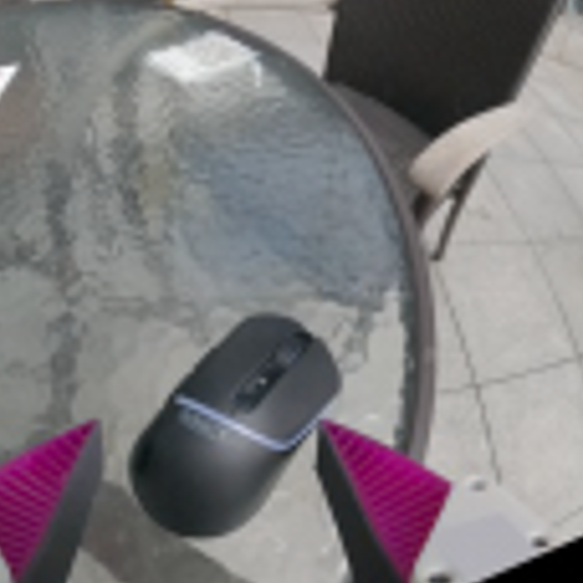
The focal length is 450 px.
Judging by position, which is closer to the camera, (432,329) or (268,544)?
(268,544)

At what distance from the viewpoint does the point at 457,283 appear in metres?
1.31

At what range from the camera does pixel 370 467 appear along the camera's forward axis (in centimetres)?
12.5

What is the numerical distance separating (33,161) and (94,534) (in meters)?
0.27

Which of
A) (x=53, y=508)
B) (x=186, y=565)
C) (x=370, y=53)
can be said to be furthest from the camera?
(x=370, y=53)

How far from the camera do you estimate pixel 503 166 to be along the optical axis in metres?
1.71

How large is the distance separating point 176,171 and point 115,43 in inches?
9.42

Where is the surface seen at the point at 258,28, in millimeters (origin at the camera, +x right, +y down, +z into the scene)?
(-123, -1408, 2112)

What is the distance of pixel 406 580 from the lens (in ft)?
0.24

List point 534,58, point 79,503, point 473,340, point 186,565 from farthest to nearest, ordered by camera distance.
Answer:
point 473,340
point 534,58
point 186,565
point 79,503

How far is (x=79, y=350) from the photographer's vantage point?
0.22 m

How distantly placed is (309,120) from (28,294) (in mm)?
259

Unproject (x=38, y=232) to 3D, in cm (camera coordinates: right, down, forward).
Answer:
(-16.2, -3.7, 25.4)

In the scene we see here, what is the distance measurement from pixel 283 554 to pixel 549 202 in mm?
1886

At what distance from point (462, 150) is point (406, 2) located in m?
0.53

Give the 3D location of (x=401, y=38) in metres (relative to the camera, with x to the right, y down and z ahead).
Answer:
(0.273, -0.550, 0.867)

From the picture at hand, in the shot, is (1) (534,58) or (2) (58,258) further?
(1) (534,58)

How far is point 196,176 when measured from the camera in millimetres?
302

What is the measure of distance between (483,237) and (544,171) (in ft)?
2.29

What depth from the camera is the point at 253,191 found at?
0.30 metres

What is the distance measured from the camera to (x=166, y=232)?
0.885ft

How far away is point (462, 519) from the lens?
0.299 ft

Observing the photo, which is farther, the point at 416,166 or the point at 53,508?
the point at 416,166
